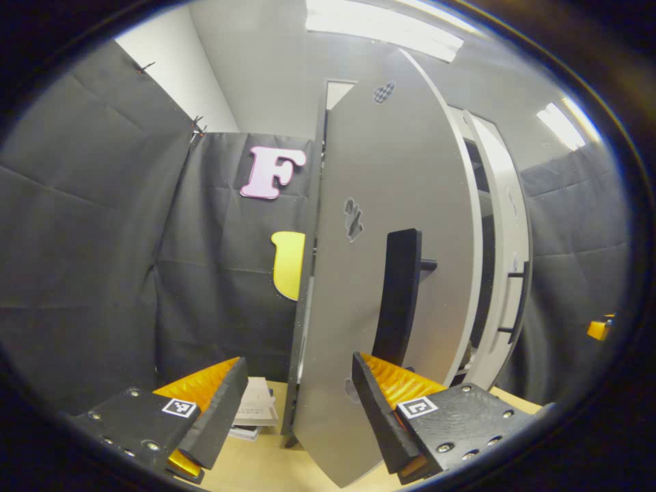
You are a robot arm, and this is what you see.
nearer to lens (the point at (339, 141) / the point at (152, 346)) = the point at (339, 141)
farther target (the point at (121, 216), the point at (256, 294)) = the point at (256, 294)
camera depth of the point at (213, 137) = 101.4 cm
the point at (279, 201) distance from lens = 103.6 cm
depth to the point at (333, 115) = 37.6 cm
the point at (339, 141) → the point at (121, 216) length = 84.2 cm
